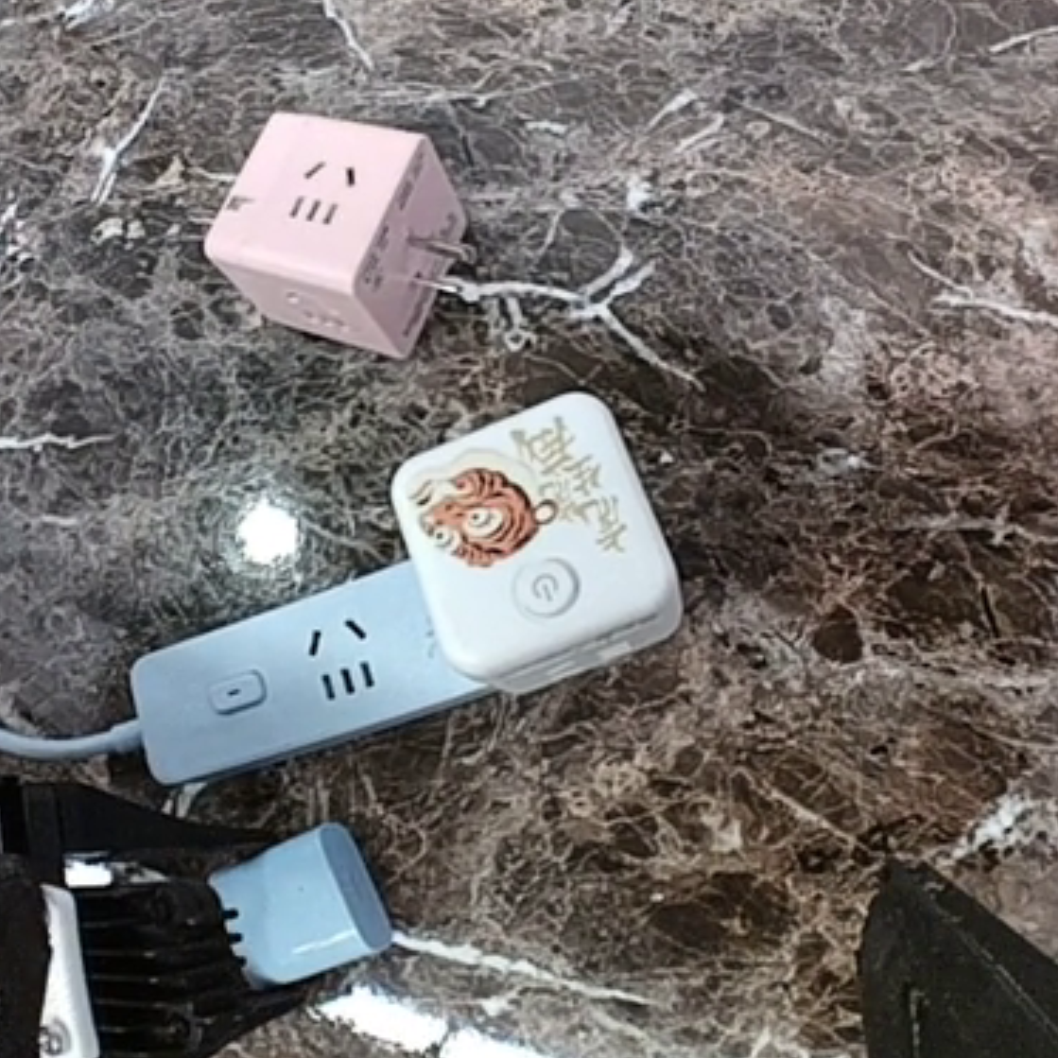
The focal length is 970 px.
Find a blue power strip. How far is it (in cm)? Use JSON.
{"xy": [344, 662], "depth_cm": 28.2}
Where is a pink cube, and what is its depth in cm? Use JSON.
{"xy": [338, 222], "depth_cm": 29.5}
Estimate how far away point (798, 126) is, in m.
0.332
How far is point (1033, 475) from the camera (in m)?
0.272
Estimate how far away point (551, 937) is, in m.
0.266
